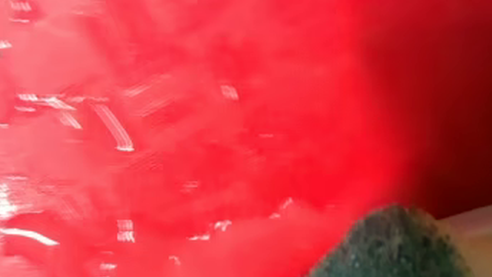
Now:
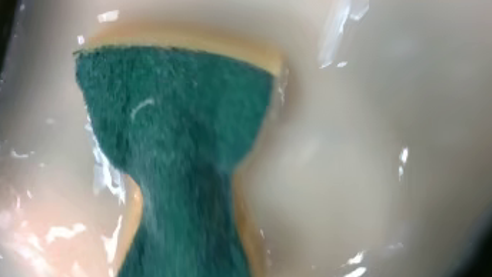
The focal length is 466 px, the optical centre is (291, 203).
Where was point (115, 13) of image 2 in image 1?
out of view
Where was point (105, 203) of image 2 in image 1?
out of view
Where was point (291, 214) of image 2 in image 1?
out of view
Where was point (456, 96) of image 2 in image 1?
out of view
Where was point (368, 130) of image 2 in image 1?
out of view
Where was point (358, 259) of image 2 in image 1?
out of view
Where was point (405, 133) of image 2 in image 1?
out of view
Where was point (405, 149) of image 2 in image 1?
out of view
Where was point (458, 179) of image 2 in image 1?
out of view
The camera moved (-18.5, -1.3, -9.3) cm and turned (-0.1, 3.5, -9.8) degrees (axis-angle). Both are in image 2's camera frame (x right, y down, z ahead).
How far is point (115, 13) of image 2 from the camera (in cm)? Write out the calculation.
In image 1: out of view, so can't triangulate
Depth by eye ≈ 14.0 cm
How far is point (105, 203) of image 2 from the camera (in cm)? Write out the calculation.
In image 1: out of view, so can't triangulate
Depth by eye ≈ 16.7 cm
